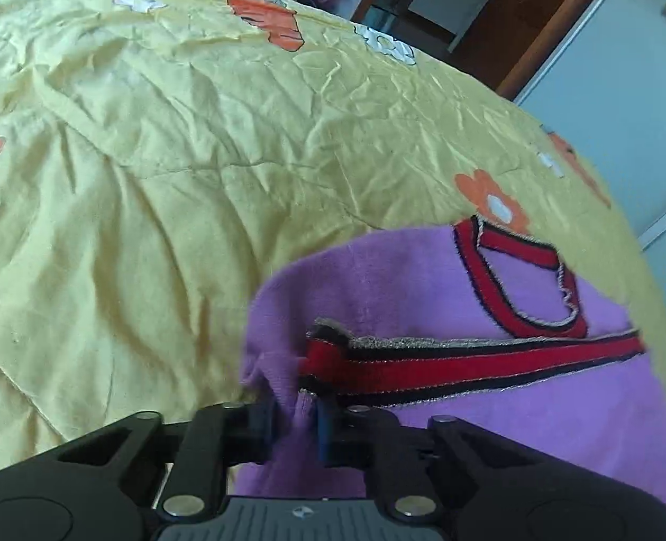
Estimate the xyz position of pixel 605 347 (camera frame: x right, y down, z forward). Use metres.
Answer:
(0.250, 0.064, 0.292)

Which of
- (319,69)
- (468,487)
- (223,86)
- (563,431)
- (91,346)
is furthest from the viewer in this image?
(319,69)

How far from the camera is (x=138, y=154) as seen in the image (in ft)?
0.646

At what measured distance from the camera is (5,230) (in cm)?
13.6

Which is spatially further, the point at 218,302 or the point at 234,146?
the point at 234,146

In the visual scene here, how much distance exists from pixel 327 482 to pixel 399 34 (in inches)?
151.48

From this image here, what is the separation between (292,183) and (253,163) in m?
0.027

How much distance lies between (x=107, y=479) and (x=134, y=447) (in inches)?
0.55

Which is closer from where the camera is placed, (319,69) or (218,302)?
(218,302)

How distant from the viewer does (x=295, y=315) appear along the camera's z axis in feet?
0.575

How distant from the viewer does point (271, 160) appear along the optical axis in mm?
243

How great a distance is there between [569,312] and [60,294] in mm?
372

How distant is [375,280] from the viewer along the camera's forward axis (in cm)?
21.0

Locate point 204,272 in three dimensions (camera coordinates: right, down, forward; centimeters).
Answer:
(-6.0, 0.1, 17.7)

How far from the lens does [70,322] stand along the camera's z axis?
5.30 inches

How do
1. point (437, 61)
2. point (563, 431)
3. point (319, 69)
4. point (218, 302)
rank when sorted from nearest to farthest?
point (218, 302), point (563, 431), point (319, 69), point (437, 61)

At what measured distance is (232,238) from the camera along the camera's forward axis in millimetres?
195

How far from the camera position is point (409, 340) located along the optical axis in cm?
19.7

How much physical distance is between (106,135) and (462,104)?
0.442 meters

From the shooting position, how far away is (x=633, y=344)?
13.03 inches

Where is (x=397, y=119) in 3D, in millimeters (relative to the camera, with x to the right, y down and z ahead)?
(64, -147, 362)

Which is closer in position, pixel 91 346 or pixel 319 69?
pixel 91 346

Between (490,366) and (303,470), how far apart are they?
0.130 m
